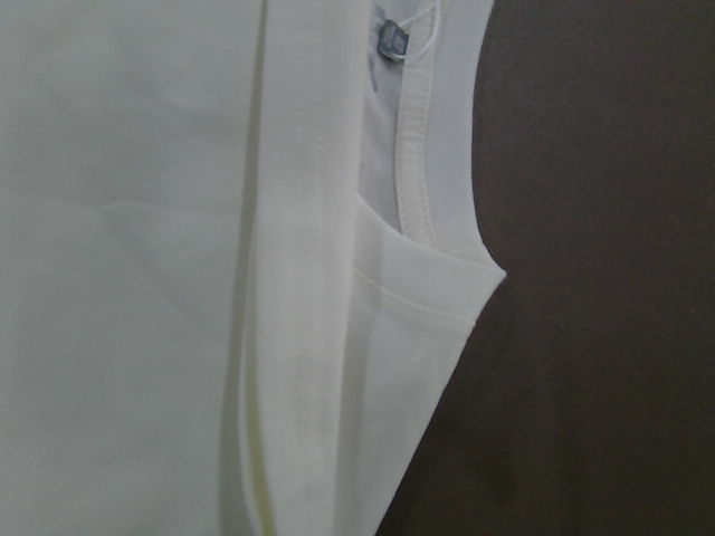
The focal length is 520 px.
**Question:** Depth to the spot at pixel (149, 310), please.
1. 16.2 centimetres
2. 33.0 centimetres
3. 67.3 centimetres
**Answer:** 1. 16.2 centimetres

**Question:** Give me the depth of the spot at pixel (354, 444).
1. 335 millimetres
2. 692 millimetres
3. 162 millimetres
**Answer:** 3. 162 millimetres

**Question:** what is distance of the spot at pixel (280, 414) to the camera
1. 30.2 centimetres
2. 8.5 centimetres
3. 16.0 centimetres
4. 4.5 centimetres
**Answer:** 3. 16.0 centimetres

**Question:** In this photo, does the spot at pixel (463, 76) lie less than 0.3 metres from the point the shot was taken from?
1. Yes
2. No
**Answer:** 1. Yes

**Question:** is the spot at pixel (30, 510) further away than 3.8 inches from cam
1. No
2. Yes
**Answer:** 2. Yes

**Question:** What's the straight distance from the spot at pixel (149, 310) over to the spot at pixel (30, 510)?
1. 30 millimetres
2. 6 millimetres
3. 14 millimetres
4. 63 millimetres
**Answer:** 4. 63 millimetres

